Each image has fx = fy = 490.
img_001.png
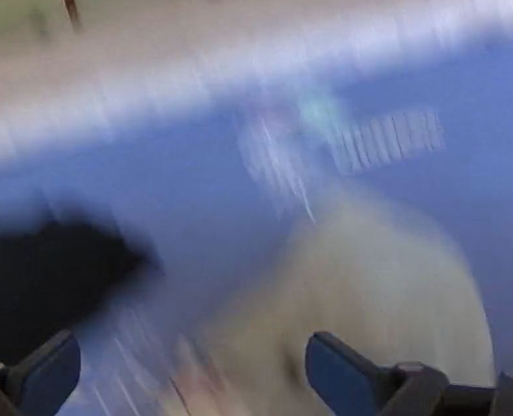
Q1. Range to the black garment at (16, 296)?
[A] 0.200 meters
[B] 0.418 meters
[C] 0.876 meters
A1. [B] 0.418 meters

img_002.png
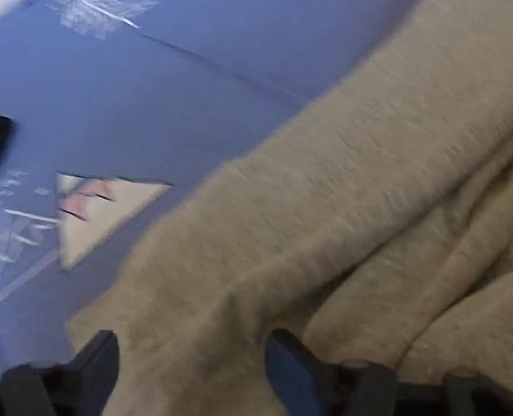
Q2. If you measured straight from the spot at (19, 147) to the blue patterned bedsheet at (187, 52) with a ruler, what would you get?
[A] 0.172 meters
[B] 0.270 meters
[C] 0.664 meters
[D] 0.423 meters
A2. [A] 0.172 meters

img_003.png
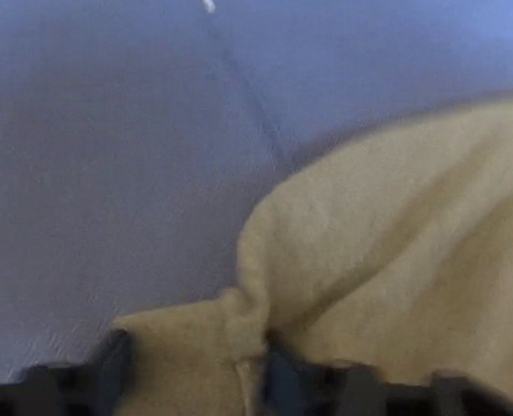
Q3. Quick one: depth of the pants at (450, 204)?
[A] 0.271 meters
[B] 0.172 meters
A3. [B] 0.172 meters

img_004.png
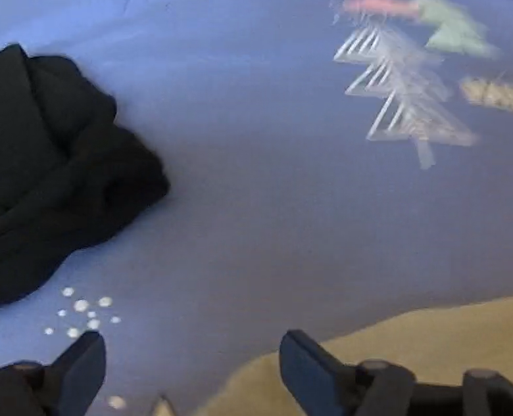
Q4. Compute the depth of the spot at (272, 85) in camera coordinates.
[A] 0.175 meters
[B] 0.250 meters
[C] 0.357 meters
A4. [C] 0.357 meters

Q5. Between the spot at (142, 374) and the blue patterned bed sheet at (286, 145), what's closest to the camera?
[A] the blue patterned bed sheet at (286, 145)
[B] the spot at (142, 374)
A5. [B] the spot at (142, 374)

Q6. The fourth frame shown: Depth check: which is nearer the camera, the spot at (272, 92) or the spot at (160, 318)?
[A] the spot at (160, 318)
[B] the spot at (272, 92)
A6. [A] the spot at (160, 318)

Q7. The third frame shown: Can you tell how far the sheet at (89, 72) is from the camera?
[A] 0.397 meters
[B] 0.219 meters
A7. [B] 0.219 meters

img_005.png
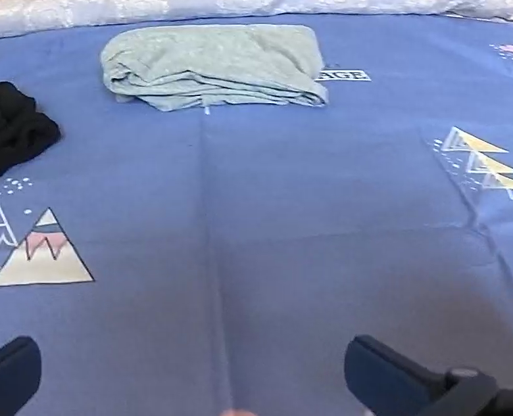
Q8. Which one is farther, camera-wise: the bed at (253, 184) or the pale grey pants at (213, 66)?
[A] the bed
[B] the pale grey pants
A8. [B] the pale grey pants

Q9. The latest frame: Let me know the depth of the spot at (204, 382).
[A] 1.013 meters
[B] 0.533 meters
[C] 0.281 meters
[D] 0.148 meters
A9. [C] 0.281 meters

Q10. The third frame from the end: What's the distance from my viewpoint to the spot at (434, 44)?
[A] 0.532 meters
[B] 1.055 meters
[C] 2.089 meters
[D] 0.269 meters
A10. [D] 0.269 meters

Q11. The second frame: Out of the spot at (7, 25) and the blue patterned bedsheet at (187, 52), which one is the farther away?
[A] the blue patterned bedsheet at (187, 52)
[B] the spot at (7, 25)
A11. [B] the spot at (7, 25)

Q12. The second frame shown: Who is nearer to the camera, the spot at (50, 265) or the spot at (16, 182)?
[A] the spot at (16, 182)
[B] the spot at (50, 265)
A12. [B] the spot at (50, 265)

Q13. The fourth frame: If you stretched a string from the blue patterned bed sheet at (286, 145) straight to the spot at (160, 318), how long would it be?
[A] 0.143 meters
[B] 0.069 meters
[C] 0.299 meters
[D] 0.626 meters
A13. [A] 0.143 meters

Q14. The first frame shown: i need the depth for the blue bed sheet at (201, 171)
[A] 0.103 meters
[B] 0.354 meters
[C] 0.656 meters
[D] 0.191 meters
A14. [C] 0.656 meters

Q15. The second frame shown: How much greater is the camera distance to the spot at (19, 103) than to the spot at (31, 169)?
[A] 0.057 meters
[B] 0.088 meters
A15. [B] 0.088 meters

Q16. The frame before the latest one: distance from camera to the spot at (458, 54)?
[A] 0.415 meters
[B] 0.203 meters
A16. [A] 0.415 meters

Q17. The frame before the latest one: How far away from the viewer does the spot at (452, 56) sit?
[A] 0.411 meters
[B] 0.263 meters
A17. [A] 0.411 meters

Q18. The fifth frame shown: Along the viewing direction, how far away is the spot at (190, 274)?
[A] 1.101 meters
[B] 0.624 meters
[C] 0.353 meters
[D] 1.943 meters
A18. [C] 0.353 meters

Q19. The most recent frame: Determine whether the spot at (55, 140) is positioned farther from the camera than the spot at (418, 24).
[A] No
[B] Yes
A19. [A] No

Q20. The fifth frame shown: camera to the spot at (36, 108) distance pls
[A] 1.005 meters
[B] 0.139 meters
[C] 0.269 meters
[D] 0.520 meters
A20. [D] 0.520 meters

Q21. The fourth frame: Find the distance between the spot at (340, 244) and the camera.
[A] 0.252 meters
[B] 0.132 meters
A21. [A] 0.252 meters

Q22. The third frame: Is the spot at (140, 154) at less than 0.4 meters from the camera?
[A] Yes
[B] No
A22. [A] Yes

